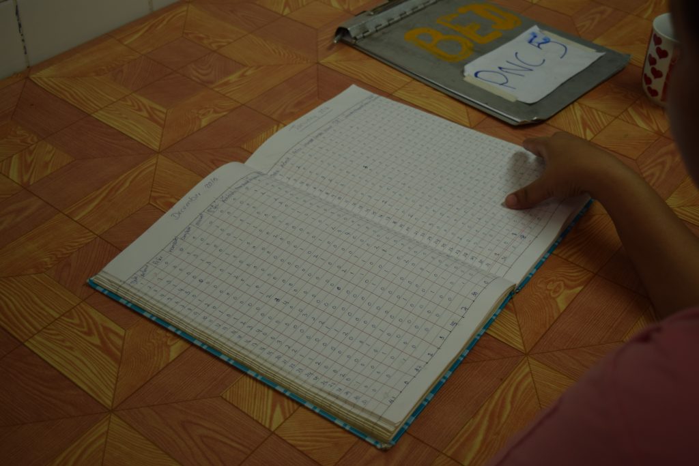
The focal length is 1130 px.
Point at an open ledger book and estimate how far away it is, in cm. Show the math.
Position in the image: (346, 258)
Opposite edges: (94, 286), (583, 202)
Span in pixels = sqrt((583 - 94)**2 + (286 - 202)**2) = 496 px
Physical span ~ 41.8 cm
Distance = focal length * physical span / span in pixels = 1130 * 41.8 / 496 = 95.2 cm
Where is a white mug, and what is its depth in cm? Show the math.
Position in the image: (660, 59)
Opposite edges: (655, 103), (665, 13)
Span in pixels = sqrt((665 - 655)**2 + (103 - 13)**2) = 91 px
Physical span ~ 9.1 cm
Distance = focal length * physical span / span in pixels = 1130 * 9.1 / 91 = 113.0 cm
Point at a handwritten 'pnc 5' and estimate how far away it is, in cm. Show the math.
Position in the image: (529, 65)
Opposite edges: (465, 78), (603, 52)
Span in pixels = sqrt((603 - 465)**2 + (78 - 52)**2) = 140 px
Physical span ~ 14.9 cm
Distance = focal length * physical span / span in pixels = 1130 * 14.9 / 140 = 120.3 cm
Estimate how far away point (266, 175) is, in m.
1.027
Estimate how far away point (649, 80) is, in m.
1.150
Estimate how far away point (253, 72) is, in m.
1.189
